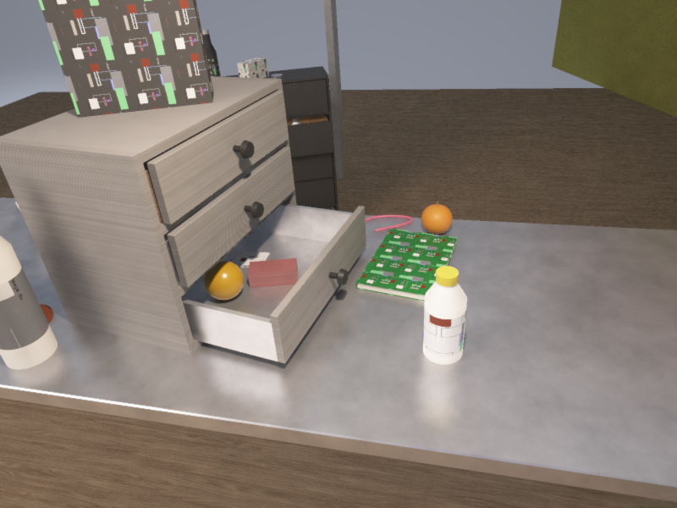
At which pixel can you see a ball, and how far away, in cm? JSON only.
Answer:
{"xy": [224, 280], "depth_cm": 83.7}

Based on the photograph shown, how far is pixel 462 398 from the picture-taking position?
68.1 cm

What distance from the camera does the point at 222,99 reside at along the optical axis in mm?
815

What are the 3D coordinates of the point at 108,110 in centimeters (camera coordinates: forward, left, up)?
(78.1, 35.2, 22.0)

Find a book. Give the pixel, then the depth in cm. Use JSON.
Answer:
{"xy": [406, 263], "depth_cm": 94.1}

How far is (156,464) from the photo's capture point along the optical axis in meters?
1.587

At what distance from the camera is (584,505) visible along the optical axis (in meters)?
1.389

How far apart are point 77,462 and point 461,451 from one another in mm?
1458

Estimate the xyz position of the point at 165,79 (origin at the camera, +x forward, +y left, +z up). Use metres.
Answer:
(0.772, 0.262, 0.265)

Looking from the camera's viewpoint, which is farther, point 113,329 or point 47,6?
point 113,329

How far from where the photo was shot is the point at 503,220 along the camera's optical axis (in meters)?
2.741

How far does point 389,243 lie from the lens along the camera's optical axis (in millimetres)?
1006

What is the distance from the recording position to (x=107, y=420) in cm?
174.9

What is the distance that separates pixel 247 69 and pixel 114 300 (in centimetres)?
173.3

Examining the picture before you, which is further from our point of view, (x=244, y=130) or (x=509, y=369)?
(x=244, y=130)

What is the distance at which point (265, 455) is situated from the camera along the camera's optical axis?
5.208 feet

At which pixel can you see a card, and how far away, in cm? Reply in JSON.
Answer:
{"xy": [244, 257], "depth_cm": 98.8}

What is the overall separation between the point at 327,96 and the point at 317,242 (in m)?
1.512

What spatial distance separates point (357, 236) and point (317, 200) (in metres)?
1.689

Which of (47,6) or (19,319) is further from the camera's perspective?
(19,319)
